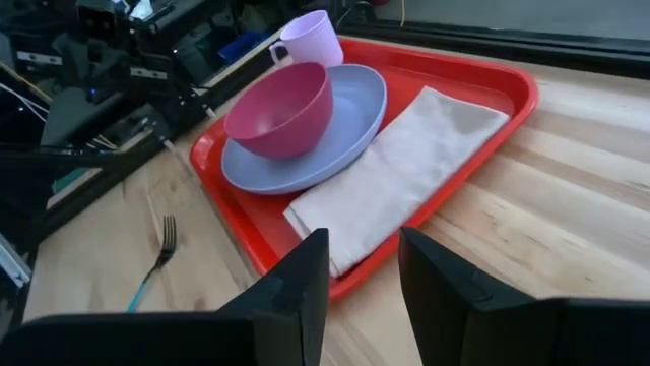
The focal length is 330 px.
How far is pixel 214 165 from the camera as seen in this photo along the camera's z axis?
0.541 m

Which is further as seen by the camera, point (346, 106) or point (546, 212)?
point (346, 106)

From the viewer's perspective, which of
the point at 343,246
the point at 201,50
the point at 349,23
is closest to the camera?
the point at 343,246

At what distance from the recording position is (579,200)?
0.868ft

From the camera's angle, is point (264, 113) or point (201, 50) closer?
point (264, 113)

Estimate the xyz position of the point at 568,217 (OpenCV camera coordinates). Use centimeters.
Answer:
(18.9, 2.7, 26.0)

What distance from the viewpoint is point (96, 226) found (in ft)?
1.931

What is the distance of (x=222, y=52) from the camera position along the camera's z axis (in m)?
3.458

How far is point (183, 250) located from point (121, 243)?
0.155 m

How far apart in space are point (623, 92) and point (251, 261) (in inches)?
15.88

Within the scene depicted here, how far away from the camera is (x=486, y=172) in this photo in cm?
32.0

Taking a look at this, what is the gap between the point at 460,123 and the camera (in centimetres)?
35.4

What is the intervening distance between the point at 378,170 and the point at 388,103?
5.44 inches

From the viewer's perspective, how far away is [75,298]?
0.466 m

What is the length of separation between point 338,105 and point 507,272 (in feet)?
1.084

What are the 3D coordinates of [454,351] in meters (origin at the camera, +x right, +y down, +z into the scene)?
(0.024, 0.033, 0.064)

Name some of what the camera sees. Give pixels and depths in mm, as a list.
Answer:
- fork (169, 245): 451 mm
- napkin (401, 173): 349 mm

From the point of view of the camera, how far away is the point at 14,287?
21.79 inches
